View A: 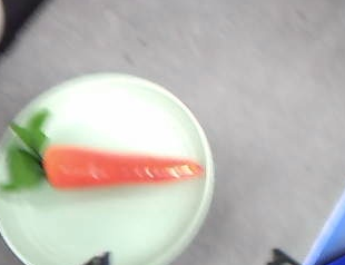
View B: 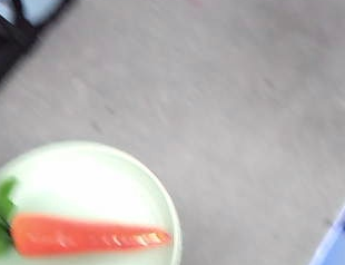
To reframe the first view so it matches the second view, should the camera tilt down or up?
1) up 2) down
1
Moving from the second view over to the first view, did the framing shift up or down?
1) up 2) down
2
